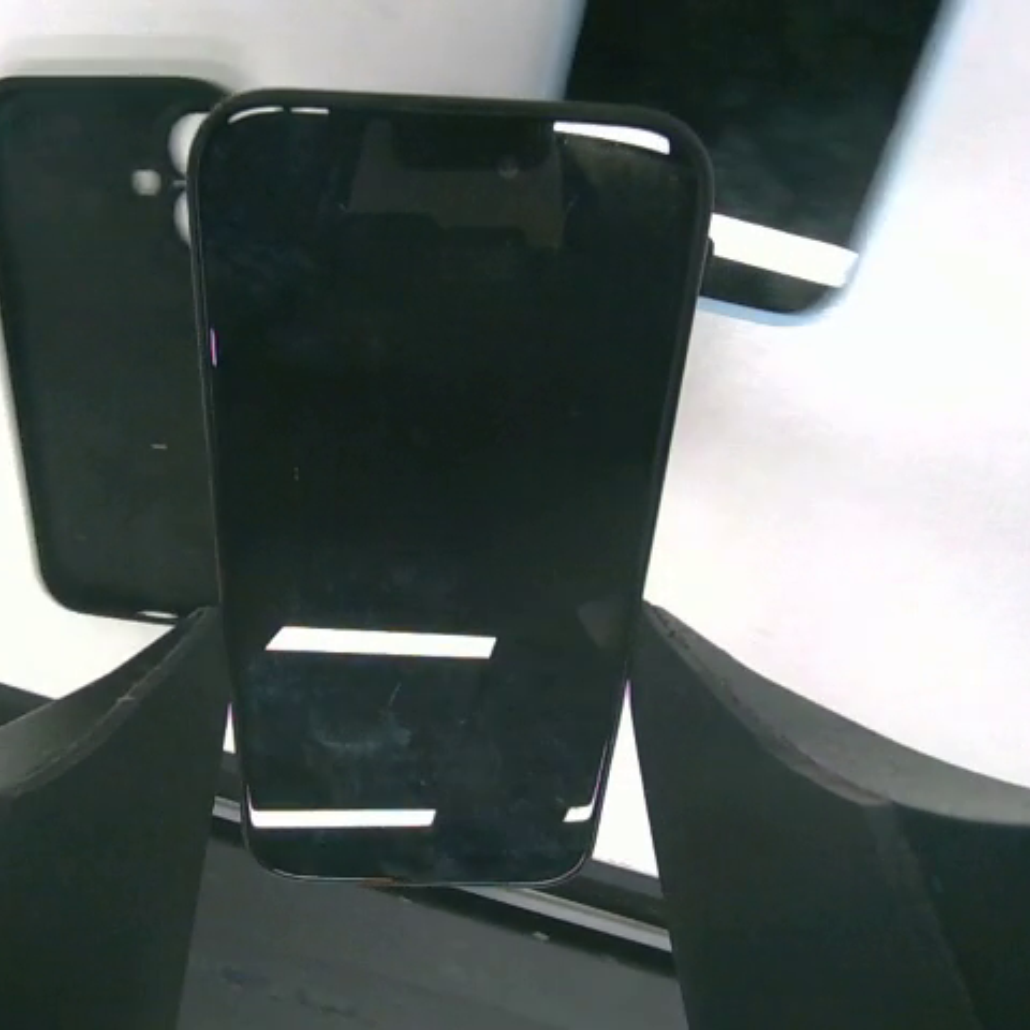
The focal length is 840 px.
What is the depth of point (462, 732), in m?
0.15
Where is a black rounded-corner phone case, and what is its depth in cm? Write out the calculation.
Position in the image: (86, 252)
Edges: (94, 612), (98, 77)
Span in the image = sqrt((98 - 94)**2 + (612 - 77)**2) = 535 px
Physical span ~ 15.4 cm
Distance from the camera = focal length * physical span / span in the image = 840 * 15.4 / 535 = 24.2 cm
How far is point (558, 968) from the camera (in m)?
0.29
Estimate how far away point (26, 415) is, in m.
0.25
